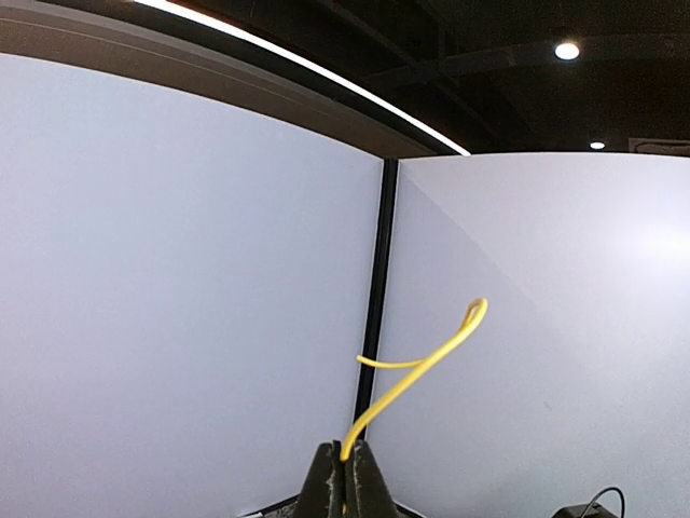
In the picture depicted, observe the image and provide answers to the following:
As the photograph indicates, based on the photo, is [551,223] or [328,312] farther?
[328,312]

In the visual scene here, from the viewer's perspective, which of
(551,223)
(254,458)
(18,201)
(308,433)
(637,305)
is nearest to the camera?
(18,201)

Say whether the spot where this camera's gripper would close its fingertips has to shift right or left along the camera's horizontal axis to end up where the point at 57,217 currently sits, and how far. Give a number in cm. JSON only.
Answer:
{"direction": "left", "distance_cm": 43.8}

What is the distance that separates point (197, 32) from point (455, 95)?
7.192 ft

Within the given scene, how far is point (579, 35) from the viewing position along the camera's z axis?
175.3cm

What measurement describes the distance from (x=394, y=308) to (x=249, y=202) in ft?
1.62

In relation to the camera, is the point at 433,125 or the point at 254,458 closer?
the point at 254,458

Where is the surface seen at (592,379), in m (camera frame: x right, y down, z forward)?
(0.528, 0.244, 0.609)

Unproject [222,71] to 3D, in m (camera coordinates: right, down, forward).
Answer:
(-0.893, -1.484, 2.565)

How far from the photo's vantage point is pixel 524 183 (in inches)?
29.22

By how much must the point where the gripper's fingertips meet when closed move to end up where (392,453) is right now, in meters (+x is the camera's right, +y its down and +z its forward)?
(0.161, 0.499, 0.863)

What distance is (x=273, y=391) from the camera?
810 mm

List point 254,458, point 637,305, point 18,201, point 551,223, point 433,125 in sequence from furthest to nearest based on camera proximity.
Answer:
1. point 433,125
2. point 254,458
3. point 551,223
4. point 637,305
5. point 18,201

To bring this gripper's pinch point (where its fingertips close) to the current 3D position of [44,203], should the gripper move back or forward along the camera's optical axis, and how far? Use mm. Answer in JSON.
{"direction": "forward", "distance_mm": 351}

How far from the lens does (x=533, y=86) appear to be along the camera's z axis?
2824 millimetres

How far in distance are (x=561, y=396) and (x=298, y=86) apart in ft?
10.22

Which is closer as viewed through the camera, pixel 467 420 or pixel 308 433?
pixel 467 420

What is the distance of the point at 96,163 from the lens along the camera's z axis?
0.50 m

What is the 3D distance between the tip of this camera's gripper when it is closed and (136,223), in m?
0.59

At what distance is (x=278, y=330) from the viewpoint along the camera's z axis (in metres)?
0.80

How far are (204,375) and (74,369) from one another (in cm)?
25.9

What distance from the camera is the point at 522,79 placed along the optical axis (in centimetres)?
277.3

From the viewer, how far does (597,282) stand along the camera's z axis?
2.036ft

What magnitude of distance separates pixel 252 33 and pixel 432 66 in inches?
54.22

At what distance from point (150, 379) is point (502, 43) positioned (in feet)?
9.64

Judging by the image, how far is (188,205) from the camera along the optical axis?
0.63 m

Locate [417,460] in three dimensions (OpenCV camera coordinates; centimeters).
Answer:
(22.4, 54.5, 89.6)
